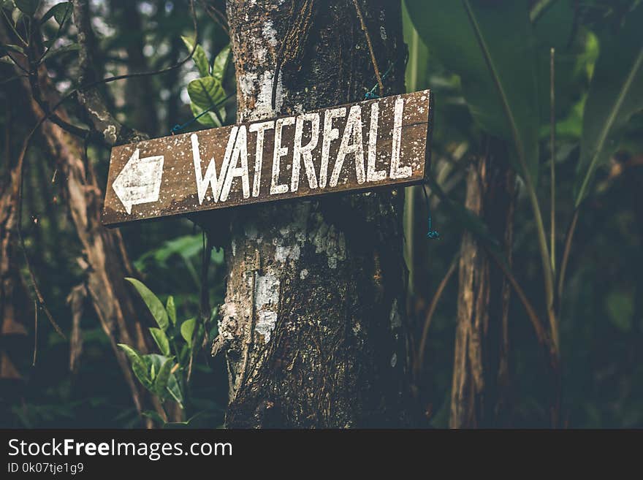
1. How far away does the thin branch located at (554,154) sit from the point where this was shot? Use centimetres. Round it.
217 centimeters.
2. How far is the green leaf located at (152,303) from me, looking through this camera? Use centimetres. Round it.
191 centimeters.
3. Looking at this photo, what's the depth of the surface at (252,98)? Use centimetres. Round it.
162 centimeters.
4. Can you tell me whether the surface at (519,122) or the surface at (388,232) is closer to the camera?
The surface at (388,232).
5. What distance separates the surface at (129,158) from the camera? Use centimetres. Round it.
165 centimeters.
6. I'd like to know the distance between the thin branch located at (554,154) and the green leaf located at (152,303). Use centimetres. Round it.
94 centimeters.
